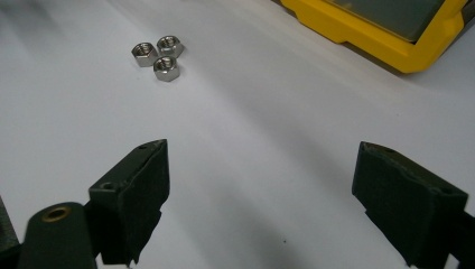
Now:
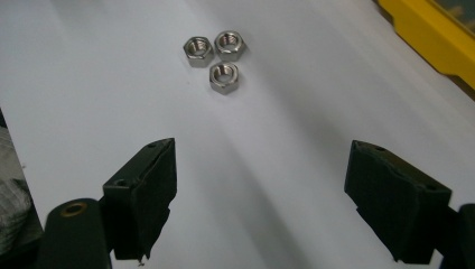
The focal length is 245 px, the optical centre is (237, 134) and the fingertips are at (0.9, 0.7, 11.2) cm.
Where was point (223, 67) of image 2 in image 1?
[164, 60]
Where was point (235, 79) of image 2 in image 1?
[175, 66]
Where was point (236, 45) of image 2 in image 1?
[175, 44]
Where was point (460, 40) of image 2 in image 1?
[339, 15]
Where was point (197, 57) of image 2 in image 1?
[143, 56]
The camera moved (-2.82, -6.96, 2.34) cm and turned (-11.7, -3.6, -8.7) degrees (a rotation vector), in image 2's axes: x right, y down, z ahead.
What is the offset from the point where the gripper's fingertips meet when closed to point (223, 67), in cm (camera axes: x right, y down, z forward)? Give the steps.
In image 1: (164, 60)
Lens distortion: small
Without the rotation = (164, 60) rotated by (11.7, 3.6, 8.7) degrees = (191, -7)
Disparity in y = -7 − 67 = -74 px
Pixels from centre = -7 − 134 = -141 px
Depth = (focal length × move down − pixels from centre × move ahead) ÷ disparity = (245 × (-6.96) − (-141) × 2.34) ÷ (-74) = (-1705.2 − (-329.94)) ÷ (-74) = -1375.26 ÷ (-74) = 18.6 cm
Right of the camera = (x − centre x) × depth ÷ focal length = (223 − 237) × 18.6 ÷ 245 = -1.1 cm
Down from the camera = (y − centre y) × depth ÷ focal length = (67 − 134) × 18.6 ÷ 245 = -5.1 cm
From the fingertips = (right, down, depth) − fingertips = (-1.1, -5.1, 18.6) − (0.9, 0.7, 11.2) = (-2.0, -5.8, 7.4) cm
If I closed now, would that point be between the fingertips? no
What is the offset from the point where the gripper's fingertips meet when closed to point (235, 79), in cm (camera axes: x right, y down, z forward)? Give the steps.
In image 1: (175, 66)
Lens distortion: small
Without the rotation = (175, 66) rotated by (11.7, 3.6, 8.7) degrees = (202, 1)
Disparity in y = 1 − 79 = -78 px
Pixels from centre = 1 − 134 = -133 px
Depth = (focal length × move down − pixels from centre × move ahead) ÷ disparity = (245 × (-6.96) − (-133) × 2.34) ÷ (-78) = (-1705.2 − (-311.22)) ÷ (-78) = -1393.98 ÷ (-78) = 17.9 cm
Right of the camera = (x − centre x) × depth ÷ focal length = (235 − 237) × 17.9 ÷ 245 = -0.1 cm
Down from the camera = (y − centre y) × depth ÷ focal length = (79 − 134) × 17.9 ÷ 245 = -4.0 cm
From the fingertips = (right, down, depth) − fingertips = (-0.1, -4.0, 17.9) − (0.9, 0.7, 11.2) = (-1.0, -4.7, 6.7) cm
If I closed now, would that point be between the fingertips? no
